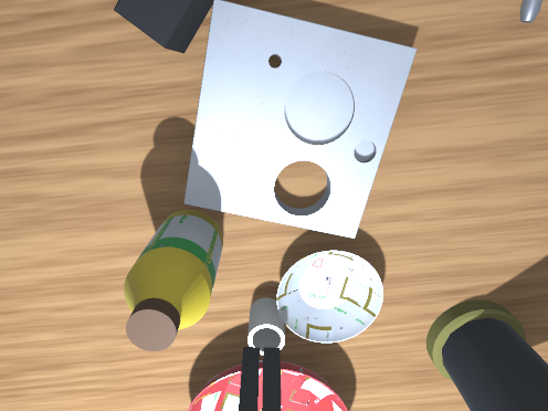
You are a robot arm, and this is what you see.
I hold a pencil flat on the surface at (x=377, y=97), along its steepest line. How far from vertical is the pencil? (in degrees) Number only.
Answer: 90
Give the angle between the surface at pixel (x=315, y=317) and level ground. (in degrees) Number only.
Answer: 45
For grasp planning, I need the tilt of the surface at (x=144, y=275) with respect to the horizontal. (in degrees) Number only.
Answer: 59
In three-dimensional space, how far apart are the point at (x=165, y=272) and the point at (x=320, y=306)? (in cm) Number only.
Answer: 18.4
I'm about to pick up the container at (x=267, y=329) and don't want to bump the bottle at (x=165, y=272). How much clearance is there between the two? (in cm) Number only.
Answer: 5.7
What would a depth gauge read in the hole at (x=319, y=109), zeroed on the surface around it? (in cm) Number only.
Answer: 0.4
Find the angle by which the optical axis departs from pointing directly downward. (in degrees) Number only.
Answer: 17
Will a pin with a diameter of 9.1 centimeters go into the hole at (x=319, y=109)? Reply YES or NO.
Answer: NO.
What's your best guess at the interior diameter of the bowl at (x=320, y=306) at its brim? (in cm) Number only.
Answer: 9.4
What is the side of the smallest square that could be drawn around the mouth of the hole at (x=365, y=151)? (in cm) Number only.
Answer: 1.8
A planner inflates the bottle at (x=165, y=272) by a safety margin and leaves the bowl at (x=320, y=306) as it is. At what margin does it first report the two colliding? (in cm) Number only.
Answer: 5.7
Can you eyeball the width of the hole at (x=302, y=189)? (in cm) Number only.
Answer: 4.7
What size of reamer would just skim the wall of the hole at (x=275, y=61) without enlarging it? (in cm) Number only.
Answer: 1.0
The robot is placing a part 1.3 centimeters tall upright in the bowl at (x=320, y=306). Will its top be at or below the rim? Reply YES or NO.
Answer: YES.
